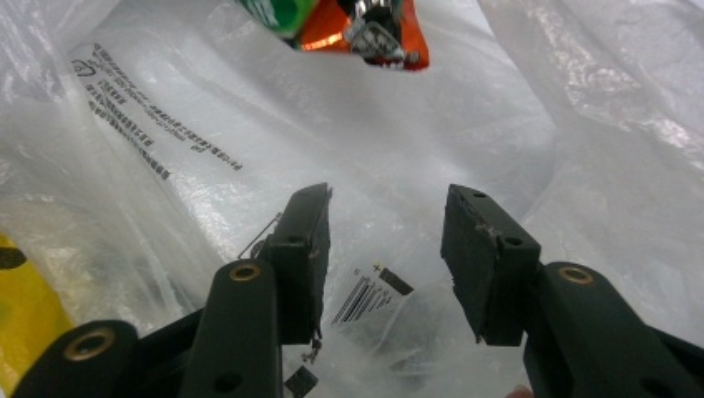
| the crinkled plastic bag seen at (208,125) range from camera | 17.2 centimetres |
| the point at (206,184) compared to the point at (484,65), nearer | the point at (206,184) |
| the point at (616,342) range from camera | 5.2 centimetres |
